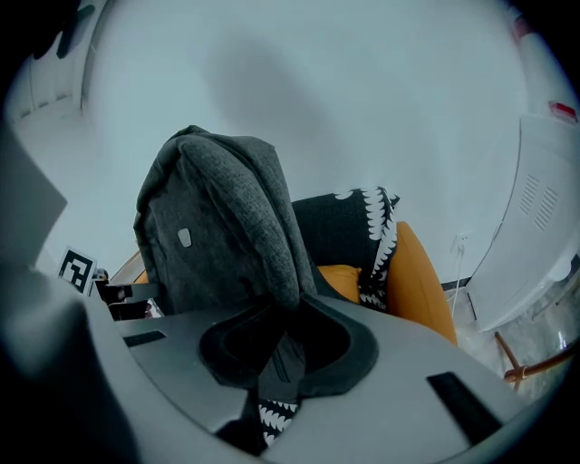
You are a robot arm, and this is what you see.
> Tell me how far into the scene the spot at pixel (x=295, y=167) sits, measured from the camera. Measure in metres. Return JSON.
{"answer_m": 0.344}
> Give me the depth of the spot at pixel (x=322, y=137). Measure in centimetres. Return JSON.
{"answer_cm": 28.0}
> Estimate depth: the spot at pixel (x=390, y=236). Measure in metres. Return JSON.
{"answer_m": 0.289}
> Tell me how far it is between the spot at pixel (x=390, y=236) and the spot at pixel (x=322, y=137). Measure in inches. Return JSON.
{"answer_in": 11.3}
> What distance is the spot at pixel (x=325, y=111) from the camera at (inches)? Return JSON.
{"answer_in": 9.5}
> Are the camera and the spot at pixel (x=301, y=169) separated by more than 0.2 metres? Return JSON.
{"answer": true}
